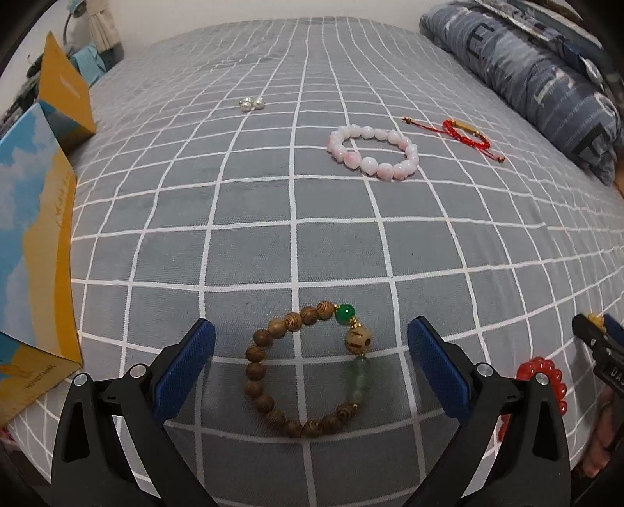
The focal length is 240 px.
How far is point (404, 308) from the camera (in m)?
0.110
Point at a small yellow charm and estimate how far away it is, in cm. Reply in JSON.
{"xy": [358, 338], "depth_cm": 10.0}
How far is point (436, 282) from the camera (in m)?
0.117
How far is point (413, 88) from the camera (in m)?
0.303
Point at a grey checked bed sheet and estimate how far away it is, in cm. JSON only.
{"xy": [215, 211], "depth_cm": 13.7}
